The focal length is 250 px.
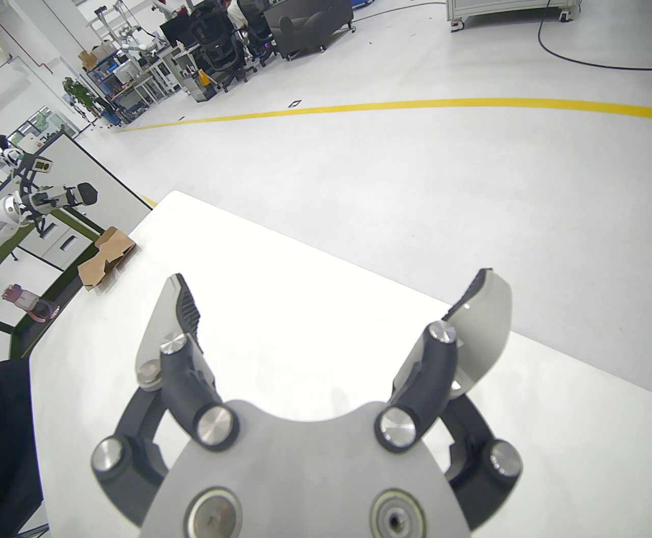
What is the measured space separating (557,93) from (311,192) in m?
1.471

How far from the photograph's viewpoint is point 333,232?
123.8cm

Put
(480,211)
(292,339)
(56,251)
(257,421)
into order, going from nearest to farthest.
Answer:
(257,421) < (292,339) < (480,211) < (56,251)

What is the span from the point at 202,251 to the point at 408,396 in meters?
0.501

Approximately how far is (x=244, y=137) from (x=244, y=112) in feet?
1.654

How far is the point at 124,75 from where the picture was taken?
105.72 inches

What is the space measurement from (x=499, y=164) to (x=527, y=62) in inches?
41.40

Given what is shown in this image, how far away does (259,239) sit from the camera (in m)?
0.441

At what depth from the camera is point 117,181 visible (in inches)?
53.47

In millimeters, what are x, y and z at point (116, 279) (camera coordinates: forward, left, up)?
(561, 494, -61)

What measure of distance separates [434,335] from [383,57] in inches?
117.95

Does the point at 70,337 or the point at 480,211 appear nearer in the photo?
the point at 70,337

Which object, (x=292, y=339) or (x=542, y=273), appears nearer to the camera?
(x=292, y=339)

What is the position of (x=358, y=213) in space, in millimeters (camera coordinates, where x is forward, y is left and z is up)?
(1247, -192, 213)

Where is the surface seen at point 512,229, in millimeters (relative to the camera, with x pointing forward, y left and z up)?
(898, -739, 97)

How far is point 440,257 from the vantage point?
0.950 meters

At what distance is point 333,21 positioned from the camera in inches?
99.58

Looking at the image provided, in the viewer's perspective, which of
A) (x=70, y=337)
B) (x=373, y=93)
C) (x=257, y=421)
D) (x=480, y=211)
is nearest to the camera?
(x=257, y=421)

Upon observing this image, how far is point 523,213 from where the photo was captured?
91.3cm

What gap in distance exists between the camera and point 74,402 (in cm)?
40.3

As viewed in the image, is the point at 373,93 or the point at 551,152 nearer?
the point at 551,152

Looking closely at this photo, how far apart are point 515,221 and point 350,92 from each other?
1795mm

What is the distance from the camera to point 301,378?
28.0 centimetres
